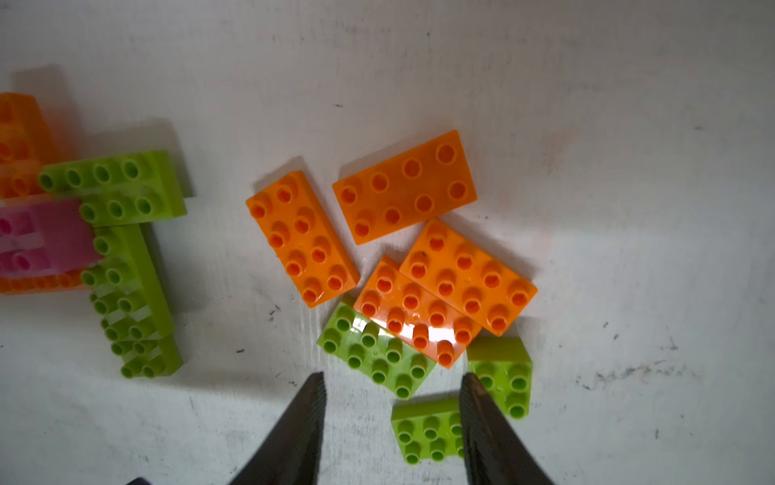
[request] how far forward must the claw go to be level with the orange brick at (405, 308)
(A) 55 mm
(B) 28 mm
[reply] (A) 55 mm
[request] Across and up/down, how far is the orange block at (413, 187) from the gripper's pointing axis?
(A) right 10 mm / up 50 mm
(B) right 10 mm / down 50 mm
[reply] (A) right 10 mm / up 50 mm
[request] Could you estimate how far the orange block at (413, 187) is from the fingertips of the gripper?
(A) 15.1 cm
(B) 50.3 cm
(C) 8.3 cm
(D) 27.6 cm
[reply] (C) 8.3 cm
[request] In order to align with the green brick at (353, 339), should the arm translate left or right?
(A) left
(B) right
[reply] (A) left
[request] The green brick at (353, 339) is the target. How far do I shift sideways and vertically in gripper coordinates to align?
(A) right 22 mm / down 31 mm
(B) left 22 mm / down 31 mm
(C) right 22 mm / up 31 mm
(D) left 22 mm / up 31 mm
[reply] (B) left 22 mm / down 31 mm
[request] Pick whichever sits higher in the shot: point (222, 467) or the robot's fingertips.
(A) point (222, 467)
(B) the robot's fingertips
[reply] (B) the robot's fingertips
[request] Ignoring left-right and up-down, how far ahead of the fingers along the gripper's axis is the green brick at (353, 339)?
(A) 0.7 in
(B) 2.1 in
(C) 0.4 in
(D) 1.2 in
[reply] (B) 2.1 in
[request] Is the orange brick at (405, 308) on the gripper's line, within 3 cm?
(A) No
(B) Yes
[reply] (B) Yes
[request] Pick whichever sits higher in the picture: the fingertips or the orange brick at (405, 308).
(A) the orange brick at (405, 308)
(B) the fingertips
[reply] (A) the orange brick at (405, 308)
